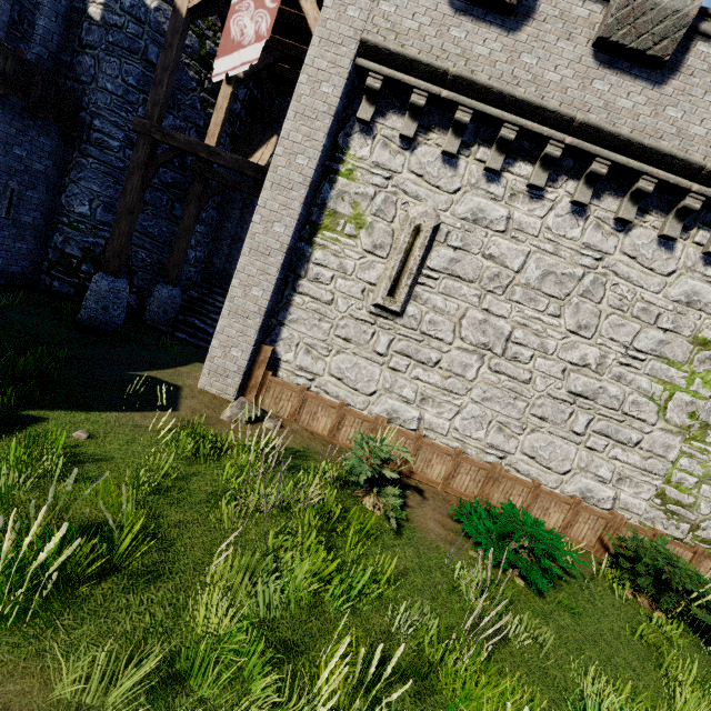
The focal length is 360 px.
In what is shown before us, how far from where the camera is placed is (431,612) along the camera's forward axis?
15.9ft

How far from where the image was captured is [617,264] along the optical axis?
25.7 feet

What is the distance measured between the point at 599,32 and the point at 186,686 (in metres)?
11.2

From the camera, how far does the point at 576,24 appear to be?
689 centimetres

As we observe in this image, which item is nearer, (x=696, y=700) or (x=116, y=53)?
(x=696, y=700)

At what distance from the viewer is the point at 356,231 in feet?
27.0

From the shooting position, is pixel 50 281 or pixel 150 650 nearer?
pixel 150 650

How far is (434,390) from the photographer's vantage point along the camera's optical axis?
855 centimetres

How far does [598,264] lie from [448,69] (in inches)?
204

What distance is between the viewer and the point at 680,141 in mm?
6992

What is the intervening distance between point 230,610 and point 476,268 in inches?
298

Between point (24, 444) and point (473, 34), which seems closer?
point (24, 444)

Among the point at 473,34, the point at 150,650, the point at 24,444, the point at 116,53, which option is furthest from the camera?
the point at 116,53

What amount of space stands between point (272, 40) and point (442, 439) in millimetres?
12710

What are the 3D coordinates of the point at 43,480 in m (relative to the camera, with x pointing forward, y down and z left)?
(4.23, 1.49, 3.71)

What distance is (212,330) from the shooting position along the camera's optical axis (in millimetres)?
12516

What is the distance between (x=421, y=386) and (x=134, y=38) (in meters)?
12.7

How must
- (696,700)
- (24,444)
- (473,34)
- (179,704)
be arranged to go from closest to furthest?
1. (179,704)
2. (24,444)
3. (696,700)
4. (473,34)

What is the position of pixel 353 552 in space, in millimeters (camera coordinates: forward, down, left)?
(5363, 2975, 25)

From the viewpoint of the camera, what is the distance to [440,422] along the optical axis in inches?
340

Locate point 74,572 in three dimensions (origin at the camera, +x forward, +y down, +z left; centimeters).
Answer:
(324, 198, 256)

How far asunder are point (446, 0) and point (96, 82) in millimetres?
9925

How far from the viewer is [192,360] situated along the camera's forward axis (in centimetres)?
1016
